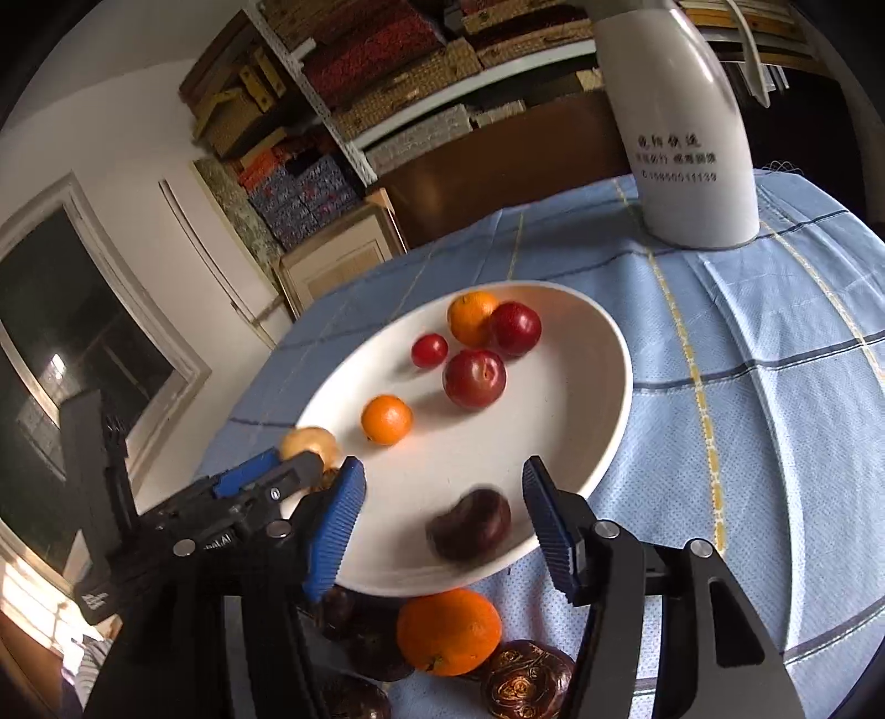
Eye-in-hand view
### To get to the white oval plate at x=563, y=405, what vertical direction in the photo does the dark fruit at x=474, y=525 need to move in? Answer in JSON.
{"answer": "up"}

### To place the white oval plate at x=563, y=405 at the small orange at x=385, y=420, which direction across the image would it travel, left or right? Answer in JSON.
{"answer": "left"}

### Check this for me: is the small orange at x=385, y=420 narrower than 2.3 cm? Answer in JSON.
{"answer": false}

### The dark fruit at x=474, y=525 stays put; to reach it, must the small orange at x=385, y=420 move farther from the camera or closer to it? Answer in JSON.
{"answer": "closer"}

